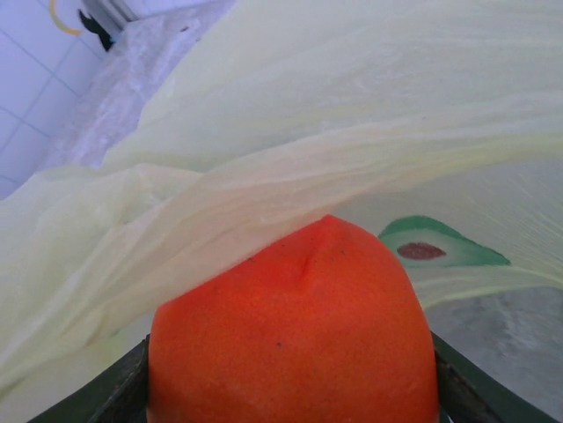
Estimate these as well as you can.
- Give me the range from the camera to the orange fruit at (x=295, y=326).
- 6.9 centimeters
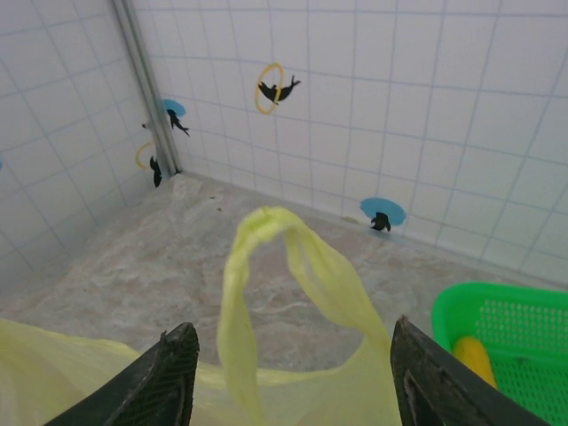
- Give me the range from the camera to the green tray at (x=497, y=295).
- 42.8 centimeters
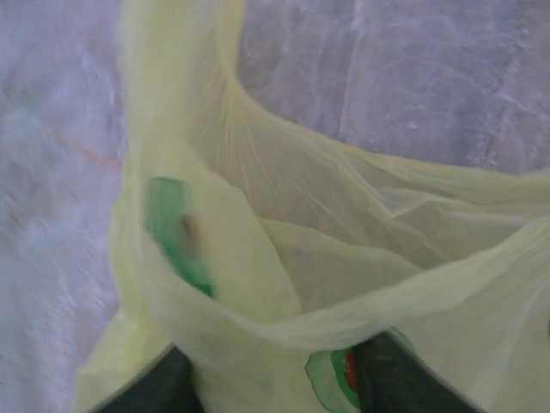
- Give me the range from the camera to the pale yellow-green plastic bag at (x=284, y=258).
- 13.6 centimeters
